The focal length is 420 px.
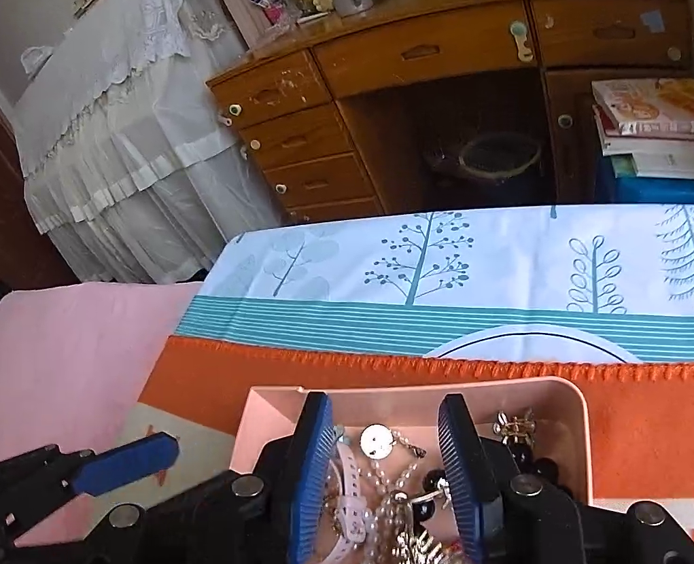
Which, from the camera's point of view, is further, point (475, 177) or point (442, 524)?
point (475, 177)

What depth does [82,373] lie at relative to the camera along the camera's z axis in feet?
2.201

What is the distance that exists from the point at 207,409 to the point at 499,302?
9.05 inches

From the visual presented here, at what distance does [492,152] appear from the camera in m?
1.121

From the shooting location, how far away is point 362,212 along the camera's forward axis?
4.081 ft

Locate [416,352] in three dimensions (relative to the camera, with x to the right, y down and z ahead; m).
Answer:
(0.044, 0.045, 0.261)

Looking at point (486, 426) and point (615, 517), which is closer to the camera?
point (615, 517)

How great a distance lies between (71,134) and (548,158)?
1716 mm

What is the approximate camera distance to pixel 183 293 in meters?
0.673

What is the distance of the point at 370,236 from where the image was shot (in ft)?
1.183

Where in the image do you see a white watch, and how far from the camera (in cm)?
[349, 509], 17.8 cm

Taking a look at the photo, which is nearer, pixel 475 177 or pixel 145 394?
pixel 145 394

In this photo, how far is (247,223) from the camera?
4.442 feet

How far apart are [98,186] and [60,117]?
0.424m

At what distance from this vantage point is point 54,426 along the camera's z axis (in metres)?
0.612

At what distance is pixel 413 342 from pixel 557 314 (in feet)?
0.311

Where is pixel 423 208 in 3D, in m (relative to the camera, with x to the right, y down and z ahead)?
(0.247, -0.241, 1.337)

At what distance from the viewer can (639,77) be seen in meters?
0.618
